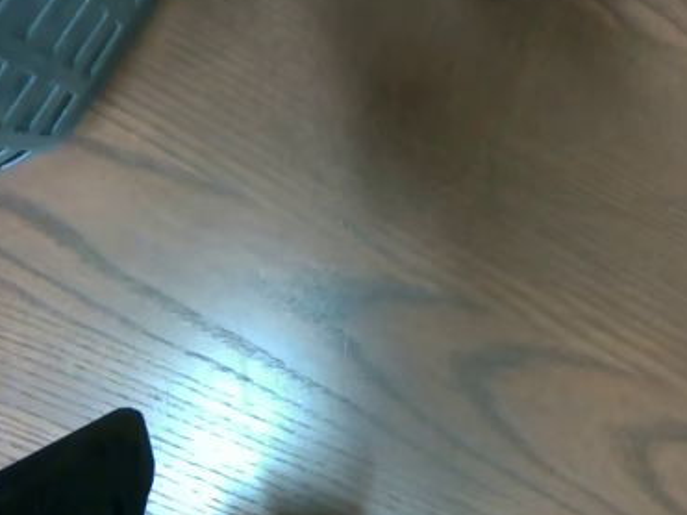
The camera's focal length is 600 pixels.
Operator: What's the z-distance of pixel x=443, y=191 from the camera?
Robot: 332 millimetres
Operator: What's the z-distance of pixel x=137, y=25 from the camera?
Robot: 310 millimetres
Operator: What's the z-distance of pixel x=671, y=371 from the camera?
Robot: 337 millimetres
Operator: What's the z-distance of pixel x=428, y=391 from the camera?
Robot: 339 millimetres
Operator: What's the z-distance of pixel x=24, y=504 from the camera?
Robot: 79 millimetres
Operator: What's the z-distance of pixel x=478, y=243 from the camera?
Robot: 334 millimetres
